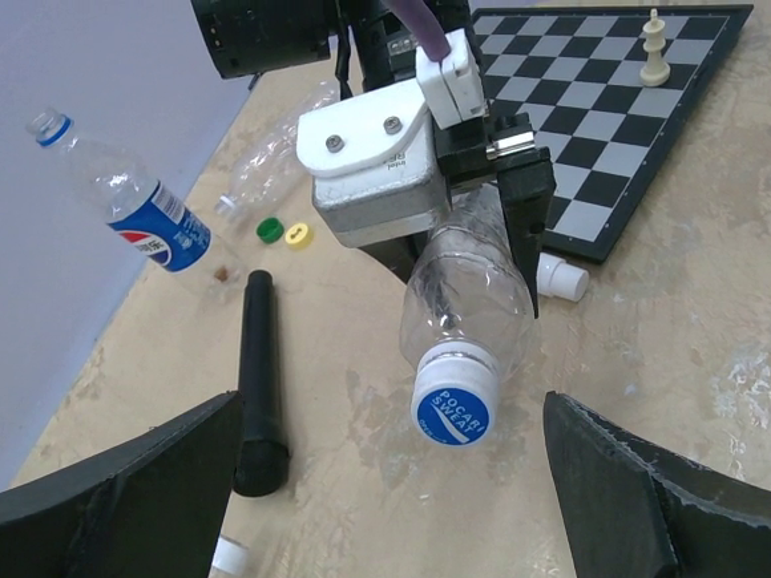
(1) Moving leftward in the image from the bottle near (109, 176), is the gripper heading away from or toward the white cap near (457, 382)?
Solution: away from
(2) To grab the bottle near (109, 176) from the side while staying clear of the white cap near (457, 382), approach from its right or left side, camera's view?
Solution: left
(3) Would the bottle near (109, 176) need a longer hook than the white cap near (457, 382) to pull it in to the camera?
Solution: yes
